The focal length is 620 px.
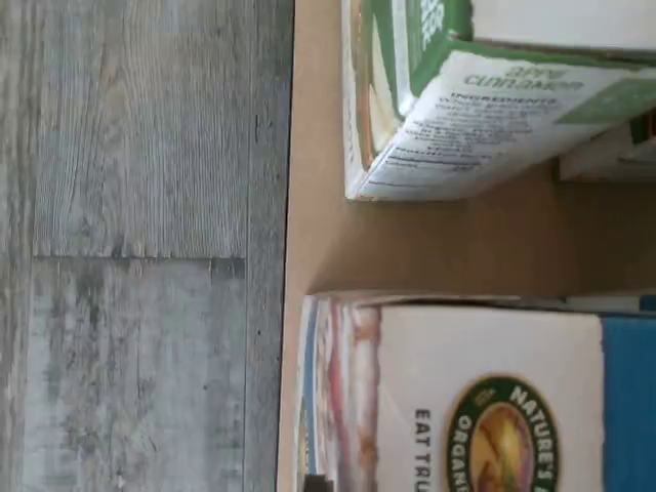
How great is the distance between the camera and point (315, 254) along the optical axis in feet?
1.039

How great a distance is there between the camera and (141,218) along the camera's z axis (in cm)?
39.2

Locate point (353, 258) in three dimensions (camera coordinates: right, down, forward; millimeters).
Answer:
(8, 1, 317)

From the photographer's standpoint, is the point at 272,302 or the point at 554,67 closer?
the point at 554,67

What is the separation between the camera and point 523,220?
322 millimetres

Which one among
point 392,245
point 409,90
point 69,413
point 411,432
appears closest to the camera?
point 411,432

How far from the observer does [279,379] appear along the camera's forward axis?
1.281ft

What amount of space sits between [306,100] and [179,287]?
0.484ft

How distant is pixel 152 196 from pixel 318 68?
142mm

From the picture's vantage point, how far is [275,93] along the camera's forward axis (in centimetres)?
40.3

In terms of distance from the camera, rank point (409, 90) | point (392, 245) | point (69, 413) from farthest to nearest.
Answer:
point (69, 413), point (392, 245), point (409, 90)

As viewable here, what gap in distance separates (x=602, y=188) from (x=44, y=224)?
12.91 inches

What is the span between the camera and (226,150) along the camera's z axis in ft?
1.307

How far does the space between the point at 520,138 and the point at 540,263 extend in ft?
0.508

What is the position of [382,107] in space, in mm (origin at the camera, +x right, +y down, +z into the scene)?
(14, -46, 188)

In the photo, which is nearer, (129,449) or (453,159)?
(453,159)

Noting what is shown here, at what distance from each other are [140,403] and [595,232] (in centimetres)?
28.2

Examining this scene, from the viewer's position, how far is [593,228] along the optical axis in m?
0.324

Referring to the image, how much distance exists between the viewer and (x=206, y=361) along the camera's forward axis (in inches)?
15.28

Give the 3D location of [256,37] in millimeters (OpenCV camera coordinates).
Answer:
(-52, -143, 405)

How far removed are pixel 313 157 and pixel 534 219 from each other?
0.393 feet

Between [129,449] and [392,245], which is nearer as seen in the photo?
[392,245]

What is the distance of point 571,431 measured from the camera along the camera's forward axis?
0.112m
